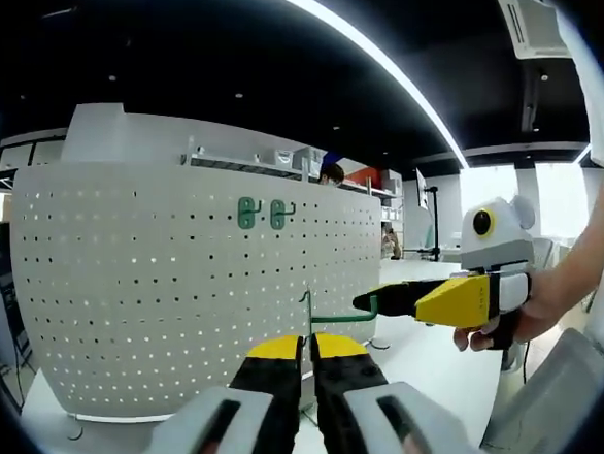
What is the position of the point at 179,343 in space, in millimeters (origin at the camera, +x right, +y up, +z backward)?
(-163, -153, -226)

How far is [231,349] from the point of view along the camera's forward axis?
273 millimetres

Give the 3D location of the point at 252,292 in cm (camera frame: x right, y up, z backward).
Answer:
(-7.2, -9.4, -29.9)

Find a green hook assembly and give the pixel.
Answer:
(337, 319)

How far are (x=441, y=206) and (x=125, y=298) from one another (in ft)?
19.540

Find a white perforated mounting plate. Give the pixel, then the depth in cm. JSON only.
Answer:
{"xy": [177, 289], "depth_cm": 23.3}

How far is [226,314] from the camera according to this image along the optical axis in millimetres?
273

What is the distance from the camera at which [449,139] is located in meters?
2.939

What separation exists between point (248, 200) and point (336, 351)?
0.252 meters

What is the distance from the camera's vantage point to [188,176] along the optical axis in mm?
244

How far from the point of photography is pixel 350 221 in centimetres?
43.8

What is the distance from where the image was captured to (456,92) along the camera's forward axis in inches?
81.49

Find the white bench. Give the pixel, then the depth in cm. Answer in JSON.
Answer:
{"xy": [425, 367], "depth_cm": 33.7}

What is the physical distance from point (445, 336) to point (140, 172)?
28.89 inches

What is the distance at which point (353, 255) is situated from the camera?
443 millimetres

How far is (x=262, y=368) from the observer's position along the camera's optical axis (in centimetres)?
7.1

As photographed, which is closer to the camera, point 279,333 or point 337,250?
point 279,333

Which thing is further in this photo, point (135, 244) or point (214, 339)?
point (214, 339)

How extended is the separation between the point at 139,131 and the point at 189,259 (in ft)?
9.209

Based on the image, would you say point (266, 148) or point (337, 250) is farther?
point (266, 148)
